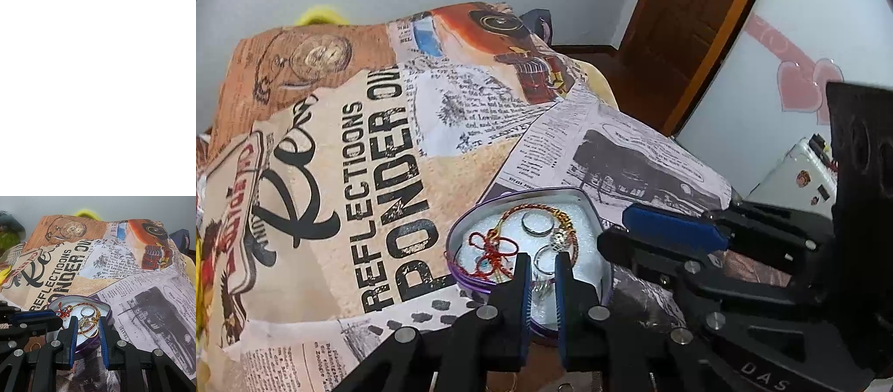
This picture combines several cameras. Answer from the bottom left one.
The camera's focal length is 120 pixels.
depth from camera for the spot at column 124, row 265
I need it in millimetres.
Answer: 303 mm
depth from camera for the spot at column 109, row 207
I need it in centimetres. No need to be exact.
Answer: 107 cm
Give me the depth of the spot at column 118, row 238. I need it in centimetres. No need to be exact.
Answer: 54 cm
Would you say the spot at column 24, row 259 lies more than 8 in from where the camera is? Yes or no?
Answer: Yes
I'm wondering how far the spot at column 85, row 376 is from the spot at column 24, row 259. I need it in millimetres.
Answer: 532 mm
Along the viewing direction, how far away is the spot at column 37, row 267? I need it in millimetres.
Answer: 314 mm
